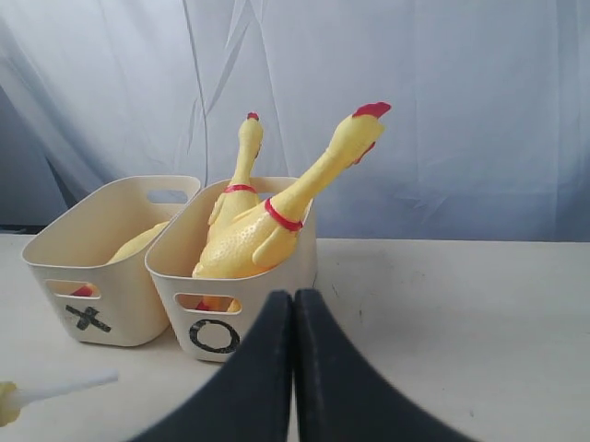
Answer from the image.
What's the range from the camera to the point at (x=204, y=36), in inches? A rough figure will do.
31 inches
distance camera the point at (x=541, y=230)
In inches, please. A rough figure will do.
33 inches
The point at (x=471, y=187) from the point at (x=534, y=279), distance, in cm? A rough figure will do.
23 centimeters
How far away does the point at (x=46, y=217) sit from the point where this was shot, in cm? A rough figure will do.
126 centimeters
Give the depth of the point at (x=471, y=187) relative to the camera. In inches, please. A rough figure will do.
32 inches
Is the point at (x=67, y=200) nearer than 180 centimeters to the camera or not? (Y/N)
Y
